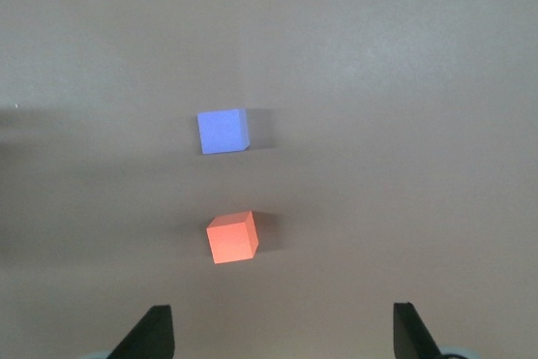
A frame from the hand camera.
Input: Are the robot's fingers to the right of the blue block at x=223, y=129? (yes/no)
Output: yes
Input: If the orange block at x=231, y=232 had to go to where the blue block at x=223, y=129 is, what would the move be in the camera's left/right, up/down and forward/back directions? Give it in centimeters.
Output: left 0.4 cm / up 15.4 cm / back 3.9 cm
